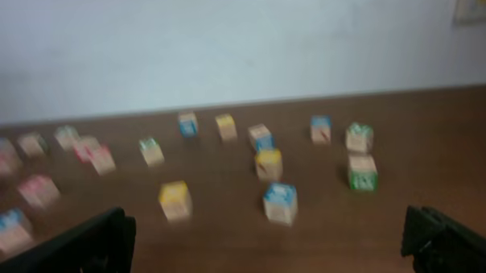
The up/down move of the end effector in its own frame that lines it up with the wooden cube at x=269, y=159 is 12.8cm down.
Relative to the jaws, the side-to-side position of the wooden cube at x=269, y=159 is 1.8cm right.
